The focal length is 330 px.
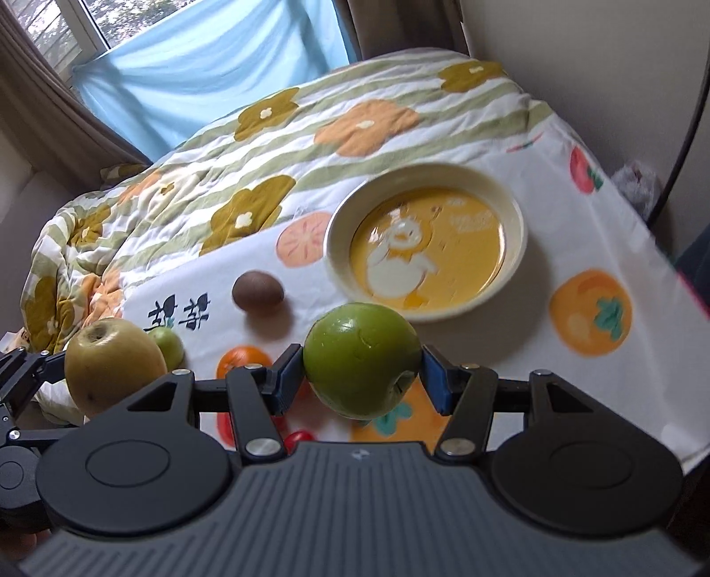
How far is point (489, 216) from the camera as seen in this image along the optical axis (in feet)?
1.065

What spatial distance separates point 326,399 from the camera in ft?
0.407

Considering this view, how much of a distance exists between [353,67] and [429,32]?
17.86 inches

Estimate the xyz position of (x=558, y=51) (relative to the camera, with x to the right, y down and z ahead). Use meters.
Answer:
(0.587, -0.654, 0.675)

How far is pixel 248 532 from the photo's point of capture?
0.035m

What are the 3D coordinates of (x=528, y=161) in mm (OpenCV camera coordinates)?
(214, -142, 362)

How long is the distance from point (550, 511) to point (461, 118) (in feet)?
2.826

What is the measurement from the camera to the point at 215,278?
40.7 centimetres

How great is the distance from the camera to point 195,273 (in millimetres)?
428

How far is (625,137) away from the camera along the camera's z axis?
1.959ft

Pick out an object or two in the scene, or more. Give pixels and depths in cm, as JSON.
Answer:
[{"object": "green apple", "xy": [362, 361], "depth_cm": 11.5}]

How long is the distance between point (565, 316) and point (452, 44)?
4.680 feet

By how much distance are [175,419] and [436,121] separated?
86.4 centimetres

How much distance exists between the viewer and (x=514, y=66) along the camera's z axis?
93.5 cm

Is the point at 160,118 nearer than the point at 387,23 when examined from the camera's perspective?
No

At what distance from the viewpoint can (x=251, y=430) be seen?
0.064 metres

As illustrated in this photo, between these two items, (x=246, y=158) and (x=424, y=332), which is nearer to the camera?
(x=424, y=332)

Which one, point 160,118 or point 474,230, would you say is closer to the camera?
point 474,230
